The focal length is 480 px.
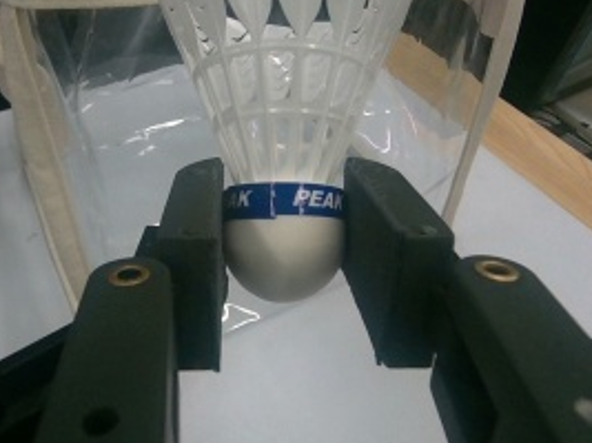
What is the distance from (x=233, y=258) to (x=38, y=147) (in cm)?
9.5

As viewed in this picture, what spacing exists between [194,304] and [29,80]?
104mm

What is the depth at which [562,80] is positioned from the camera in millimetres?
1535

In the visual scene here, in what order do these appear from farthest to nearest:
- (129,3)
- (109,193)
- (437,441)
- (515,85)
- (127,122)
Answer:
1. (515,85)
2. (127,122)
3. (109,193)
4. (437,441)
5. (129,3)

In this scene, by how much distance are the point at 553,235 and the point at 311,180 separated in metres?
0.332

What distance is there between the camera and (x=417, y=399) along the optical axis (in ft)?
0.923

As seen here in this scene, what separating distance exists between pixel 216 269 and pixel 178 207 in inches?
0.59

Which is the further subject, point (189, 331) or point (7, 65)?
point (7, 65)

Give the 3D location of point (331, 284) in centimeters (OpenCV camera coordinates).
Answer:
(2.2, 4.2, 32.4)

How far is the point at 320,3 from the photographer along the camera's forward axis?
8.3 cm

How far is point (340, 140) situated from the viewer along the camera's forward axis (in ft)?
0.313

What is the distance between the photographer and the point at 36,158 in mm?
153

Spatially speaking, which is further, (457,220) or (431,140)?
(431,140)

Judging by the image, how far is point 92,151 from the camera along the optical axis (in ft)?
1.239

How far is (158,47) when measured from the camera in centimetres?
33.8

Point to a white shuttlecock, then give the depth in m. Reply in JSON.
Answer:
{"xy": [284, 111], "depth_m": 0.091}

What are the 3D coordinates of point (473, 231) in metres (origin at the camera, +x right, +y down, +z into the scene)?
(0.129, 0.007, 0.367)

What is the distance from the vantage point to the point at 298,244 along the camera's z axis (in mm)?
93
